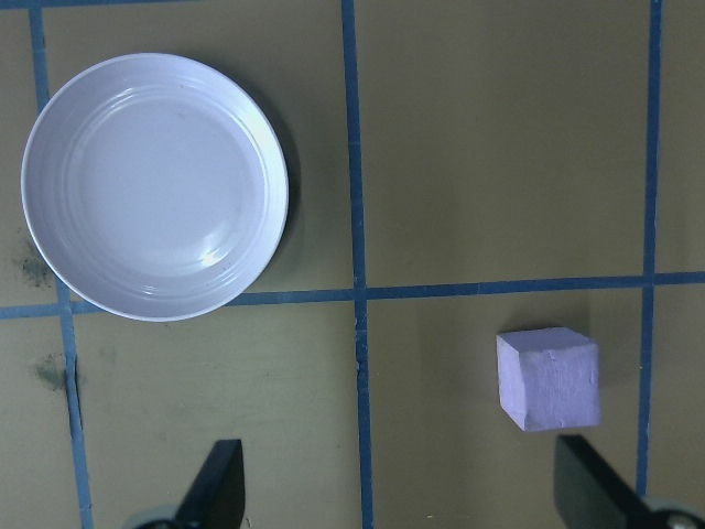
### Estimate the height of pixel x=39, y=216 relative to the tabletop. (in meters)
0.020 metres

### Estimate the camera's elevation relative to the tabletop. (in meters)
0.410 metres

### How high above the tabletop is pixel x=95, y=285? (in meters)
0.017 metres

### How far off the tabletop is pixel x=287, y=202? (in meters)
0.021 metres

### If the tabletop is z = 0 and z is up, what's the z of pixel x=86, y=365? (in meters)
0.000 metres

